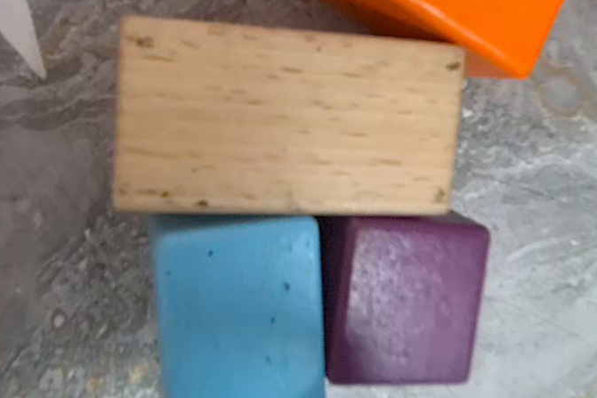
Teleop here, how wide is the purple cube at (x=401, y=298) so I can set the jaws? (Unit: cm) 3.0 cm
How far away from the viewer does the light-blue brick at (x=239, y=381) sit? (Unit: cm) 10.1 cm
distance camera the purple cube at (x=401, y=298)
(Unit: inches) 4.2 in
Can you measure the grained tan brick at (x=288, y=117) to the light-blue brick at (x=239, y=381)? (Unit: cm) 4.3 cm
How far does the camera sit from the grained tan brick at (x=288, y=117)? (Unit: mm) 97 mm
